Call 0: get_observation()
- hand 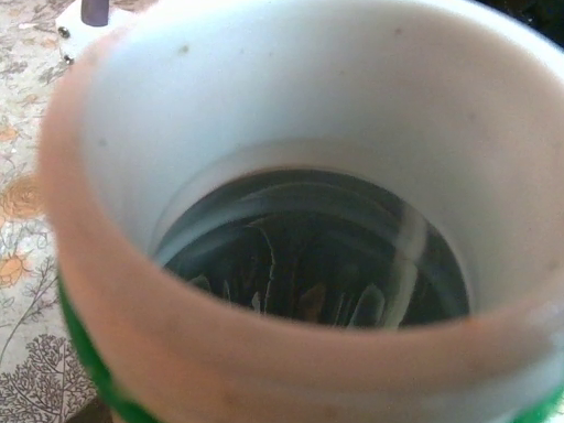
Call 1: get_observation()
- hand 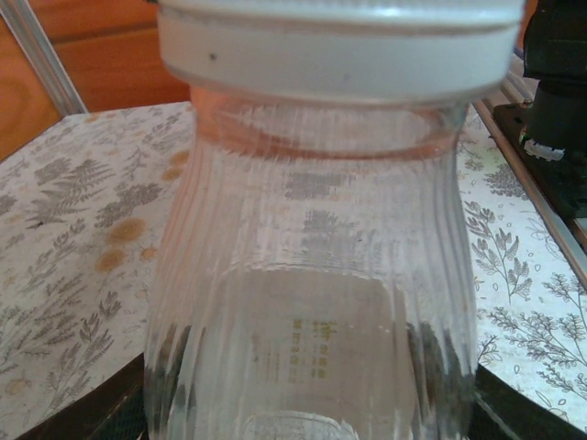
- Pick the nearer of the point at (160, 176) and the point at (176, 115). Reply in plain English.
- The point at (160, 176), by the look of it.
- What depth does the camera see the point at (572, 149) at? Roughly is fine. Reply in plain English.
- It's roughly 321 millimeters from the lens.
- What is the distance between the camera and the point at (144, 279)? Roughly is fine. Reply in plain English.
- Close to 310 millimeters.
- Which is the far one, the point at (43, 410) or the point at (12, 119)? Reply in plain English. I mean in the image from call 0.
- Looks like the point at (12, 119).
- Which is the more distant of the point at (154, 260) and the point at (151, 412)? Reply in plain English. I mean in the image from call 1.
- The point at (154, 260), it's more distant.
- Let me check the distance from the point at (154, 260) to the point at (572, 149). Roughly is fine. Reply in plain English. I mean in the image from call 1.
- Somewhere around 394 millimeters.
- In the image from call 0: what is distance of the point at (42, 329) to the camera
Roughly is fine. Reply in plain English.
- The depth is 218 millimeters.
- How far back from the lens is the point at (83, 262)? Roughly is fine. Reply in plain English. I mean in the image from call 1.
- The point at (83, 262) sits about 339 millimeters away.
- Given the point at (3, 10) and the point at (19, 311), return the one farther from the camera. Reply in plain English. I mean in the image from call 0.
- The point at (3, 10) sits farther back.
